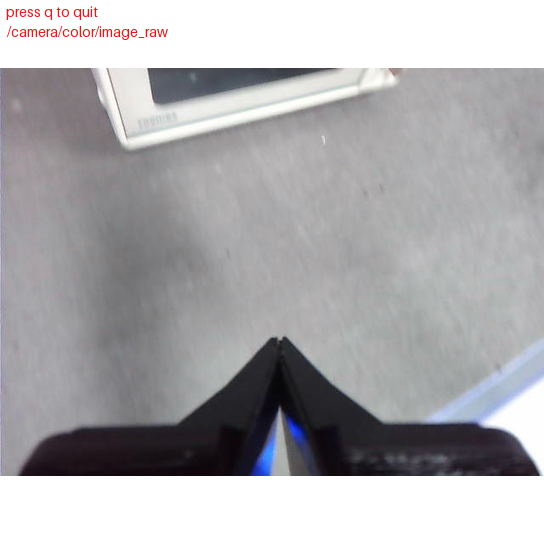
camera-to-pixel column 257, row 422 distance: 8 cm
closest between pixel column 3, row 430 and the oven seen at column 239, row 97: pixel column 3, row 430
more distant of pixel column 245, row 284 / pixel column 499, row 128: pixel column 499, row 128
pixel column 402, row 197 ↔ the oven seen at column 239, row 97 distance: 23 cm
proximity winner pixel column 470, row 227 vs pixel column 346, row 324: pixel column 346, row 324
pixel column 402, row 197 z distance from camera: 50 cm
